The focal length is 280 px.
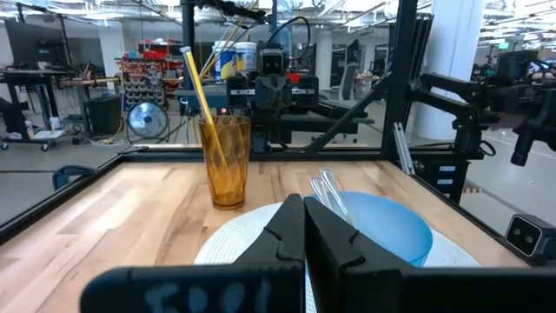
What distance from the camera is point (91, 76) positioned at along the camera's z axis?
3564 mm

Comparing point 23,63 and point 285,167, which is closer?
point 285,167

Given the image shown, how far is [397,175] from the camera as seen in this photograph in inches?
22.11

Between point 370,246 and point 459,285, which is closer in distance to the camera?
point 459,285

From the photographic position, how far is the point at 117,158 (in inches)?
23.55

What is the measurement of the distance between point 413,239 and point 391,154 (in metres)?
0.378

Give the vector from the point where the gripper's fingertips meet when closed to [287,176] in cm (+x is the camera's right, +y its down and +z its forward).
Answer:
(0.3, 1.1, 43.6)

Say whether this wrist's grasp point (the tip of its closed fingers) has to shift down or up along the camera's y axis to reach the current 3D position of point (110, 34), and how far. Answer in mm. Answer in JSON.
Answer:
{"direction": "up", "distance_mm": 1719}

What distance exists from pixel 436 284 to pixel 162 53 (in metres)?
3.968

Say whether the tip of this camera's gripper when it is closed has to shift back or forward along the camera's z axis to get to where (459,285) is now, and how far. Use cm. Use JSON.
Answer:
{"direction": "back", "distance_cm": 7.3}

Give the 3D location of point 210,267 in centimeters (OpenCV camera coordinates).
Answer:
(-0.9, 1.4, 3.6)

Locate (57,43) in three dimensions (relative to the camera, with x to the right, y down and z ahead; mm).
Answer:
(-2761, -1457, 3452)

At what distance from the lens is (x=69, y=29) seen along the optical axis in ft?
11.793

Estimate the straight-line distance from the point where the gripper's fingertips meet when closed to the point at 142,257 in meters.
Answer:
0.299

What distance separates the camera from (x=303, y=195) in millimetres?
479

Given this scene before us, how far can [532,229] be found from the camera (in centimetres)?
35.8

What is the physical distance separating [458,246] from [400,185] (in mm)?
172

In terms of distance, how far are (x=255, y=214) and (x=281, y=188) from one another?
96mm

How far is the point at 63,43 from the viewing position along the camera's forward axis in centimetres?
351.9

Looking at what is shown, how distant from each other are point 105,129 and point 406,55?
3790mm

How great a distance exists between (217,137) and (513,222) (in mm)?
427

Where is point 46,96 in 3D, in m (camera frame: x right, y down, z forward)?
(-2.831, -0.780, 3.368)

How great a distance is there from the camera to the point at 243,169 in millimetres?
436

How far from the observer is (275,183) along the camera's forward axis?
521mm

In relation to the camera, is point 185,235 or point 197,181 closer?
point 185,235

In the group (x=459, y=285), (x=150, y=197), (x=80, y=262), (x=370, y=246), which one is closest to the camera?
(x=459, y=285)

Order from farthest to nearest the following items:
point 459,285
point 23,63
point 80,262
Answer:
point 23,63, point 80,262, point 459,285
